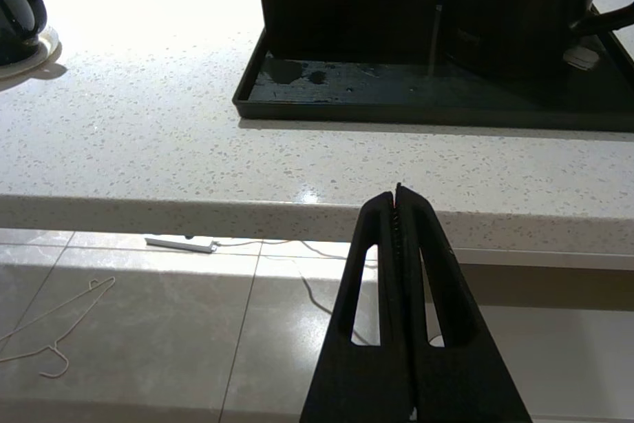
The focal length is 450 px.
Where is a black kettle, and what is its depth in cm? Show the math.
Location: (518, 16)
Edge pixels: (441, 25), (628, 25)
Apparent size = 628 - 441 = 187 px
Actual size ≈ 15.3 cm
Depth = focal length · actual size / apparent size = 450 · 15.3 / 187 = 36.8 cm
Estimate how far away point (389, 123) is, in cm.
35.7
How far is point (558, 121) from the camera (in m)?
0.34
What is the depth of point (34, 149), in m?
0.34
